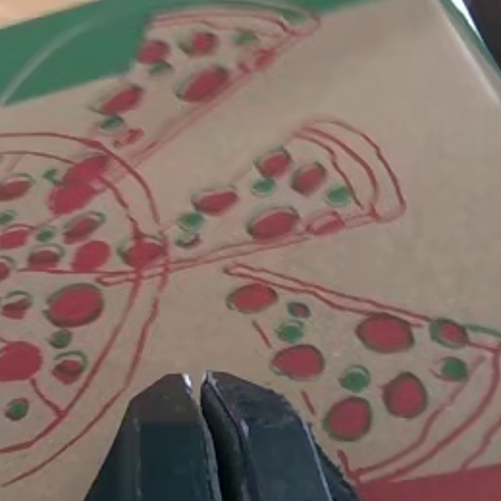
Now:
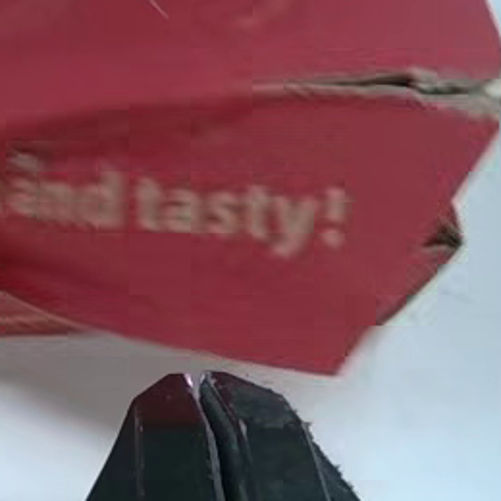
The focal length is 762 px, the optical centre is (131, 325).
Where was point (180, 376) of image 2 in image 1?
on the gripper
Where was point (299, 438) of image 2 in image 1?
on the gripper
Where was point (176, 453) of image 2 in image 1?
on the gripper
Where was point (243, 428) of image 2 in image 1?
on the gripper
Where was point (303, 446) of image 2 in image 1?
on the gripper
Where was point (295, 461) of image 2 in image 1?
on the gripper
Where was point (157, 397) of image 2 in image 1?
on the gripper
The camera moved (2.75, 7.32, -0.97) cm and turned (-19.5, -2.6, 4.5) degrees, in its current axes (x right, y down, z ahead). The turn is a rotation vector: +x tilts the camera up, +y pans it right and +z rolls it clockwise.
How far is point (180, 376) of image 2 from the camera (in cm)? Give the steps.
Same point in image 1: it moves with the camera, so can't triangulate
Estimated depth ≈ 9.3 cm
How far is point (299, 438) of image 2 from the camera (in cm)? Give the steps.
Same point in image 1: it moves with the camera, so can't triangulate
Estimated depth ≈ 7.5 cm
